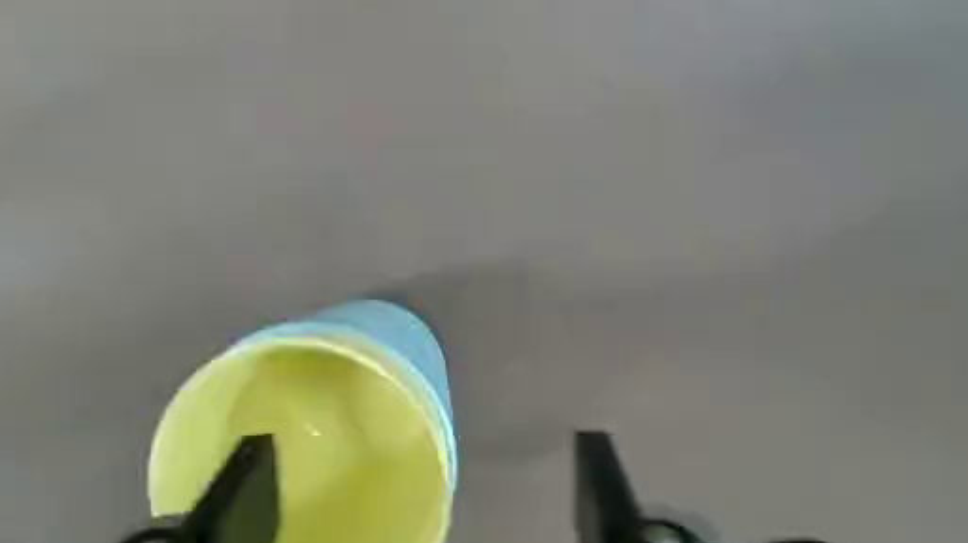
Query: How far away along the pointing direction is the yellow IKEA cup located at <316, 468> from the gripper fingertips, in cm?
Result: 6.4cm
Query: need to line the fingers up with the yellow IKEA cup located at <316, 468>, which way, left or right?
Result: left
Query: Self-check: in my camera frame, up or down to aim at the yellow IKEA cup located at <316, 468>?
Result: down
